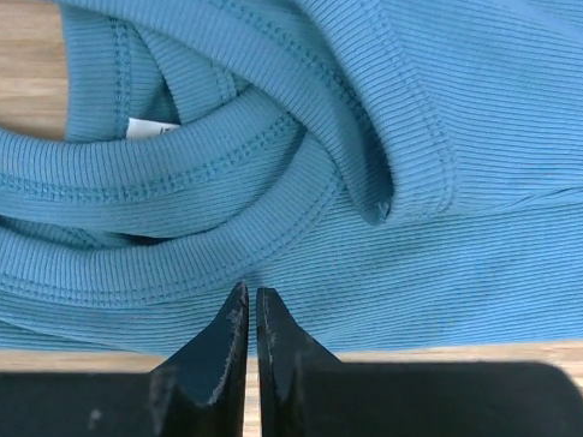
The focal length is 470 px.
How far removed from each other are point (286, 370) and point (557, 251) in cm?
13.2

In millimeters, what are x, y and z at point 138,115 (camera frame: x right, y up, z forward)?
(-47, 31, 144)

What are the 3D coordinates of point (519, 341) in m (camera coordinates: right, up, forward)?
(0.083, -0.045, 0.173)

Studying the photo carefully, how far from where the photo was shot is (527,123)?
0.14 metres

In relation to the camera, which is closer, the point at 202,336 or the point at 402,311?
the point at 202,336

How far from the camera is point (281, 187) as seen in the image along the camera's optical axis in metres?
0.15

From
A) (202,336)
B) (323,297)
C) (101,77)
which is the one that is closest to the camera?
(202,336)

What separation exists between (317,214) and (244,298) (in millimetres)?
37

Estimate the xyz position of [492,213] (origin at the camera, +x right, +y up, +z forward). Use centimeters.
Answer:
(6.7, 0.2, 16.1)

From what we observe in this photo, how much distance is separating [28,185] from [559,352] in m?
0.20

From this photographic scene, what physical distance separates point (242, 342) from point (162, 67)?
8.7 cm

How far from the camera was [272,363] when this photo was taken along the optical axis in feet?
0.28

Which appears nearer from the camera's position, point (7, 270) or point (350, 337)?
point (7, 270)

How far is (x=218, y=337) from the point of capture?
3.90 inches

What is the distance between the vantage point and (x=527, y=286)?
171mm

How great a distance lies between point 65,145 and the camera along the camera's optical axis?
5.47 inches

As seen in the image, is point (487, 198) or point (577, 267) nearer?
point (487, 198)

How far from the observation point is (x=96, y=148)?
5.48 inches

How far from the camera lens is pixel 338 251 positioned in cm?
15.9

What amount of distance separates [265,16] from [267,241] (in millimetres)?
66

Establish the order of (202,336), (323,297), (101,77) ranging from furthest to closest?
(323,297), (101,77), (202,336)

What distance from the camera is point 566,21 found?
0.509ft

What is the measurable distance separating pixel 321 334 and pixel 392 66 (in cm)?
8.8
